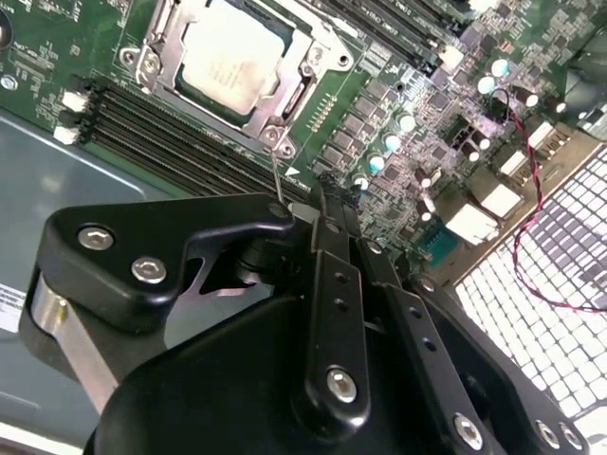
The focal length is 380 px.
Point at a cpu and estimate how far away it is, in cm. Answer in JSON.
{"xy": [230, 51], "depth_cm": 18.0}
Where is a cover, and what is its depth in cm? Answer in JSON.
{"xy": [285, 104], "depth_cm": 19.4}
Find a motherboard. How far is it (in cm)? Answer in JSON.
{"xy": [398, 104], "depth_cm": 19.7}
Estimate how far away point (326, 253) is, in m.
0.098
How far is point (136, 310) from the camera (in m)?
0.067
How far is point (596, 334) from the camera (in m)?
0.134
